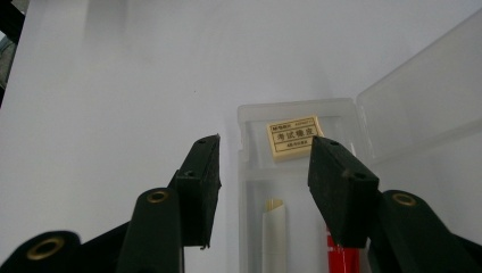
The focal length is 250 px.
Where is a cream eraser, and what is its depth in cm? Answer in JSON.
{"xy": [291, 133], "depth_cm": 15.0}
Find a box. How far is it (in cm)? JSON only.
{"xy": [407, 127], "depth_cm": 15.5}
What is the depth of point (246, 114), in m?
0.174
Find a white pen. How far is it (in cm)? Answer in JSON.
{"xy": [273, 216], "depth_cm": 14.3}
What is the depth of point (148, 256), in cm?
4.8
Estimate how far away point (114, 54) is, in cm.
21.1
